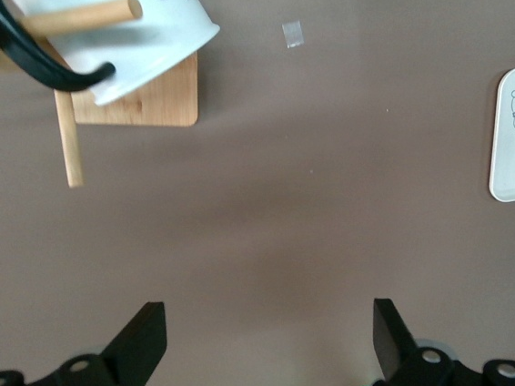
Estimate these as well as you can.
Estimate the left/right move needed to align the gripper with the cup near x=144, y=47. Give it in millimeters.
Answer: 63 mm left.
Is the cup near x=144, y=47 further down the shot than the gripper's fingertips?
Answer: No.
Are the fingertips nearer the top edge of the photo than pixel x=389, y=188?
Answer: No.
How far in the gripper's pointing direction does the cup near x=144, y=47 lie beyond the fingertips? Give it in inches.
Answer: Approximately 0.7 in.
